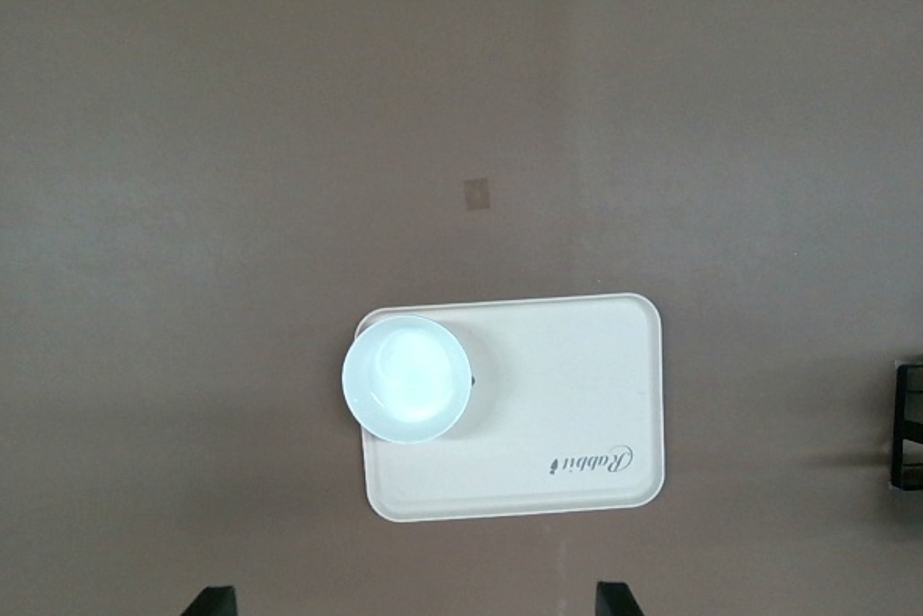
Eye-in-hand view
finger alignment to the bowl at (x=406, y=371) (centimetres; use signs: + is right and down): (-4, -2)
the bowl depth estimate (centimetres): 59
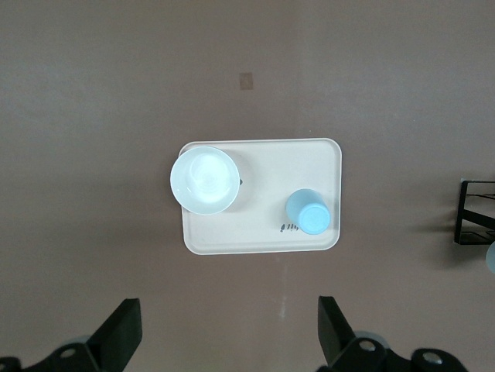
finger alignment to the tray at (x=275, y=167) (centimetres; use signs: + is right and down): (6, -7)
the tray depth estimate (centimetres): 57
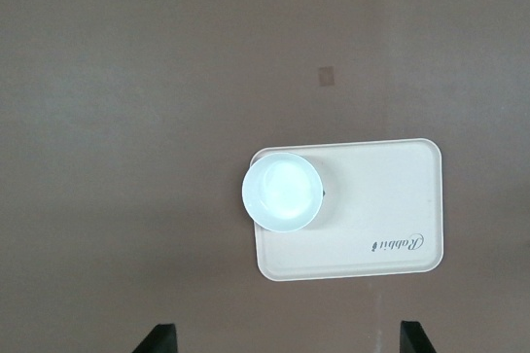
finger alignment to the bowl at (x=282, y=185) (centimetres; positive means right and down): (-4, -3)
the bowl depth estimate (centimetres): 59
